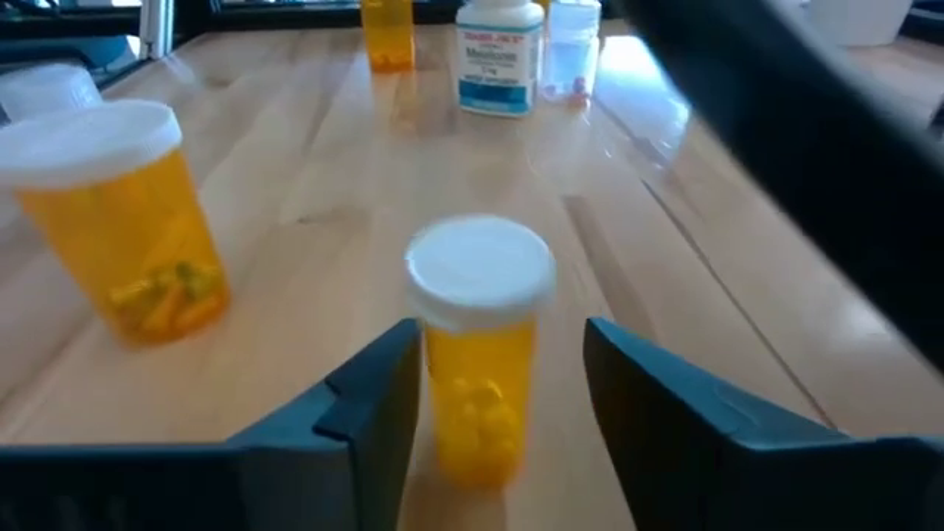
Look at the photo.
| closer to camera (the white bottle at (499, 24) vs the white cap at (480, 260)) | white cap |
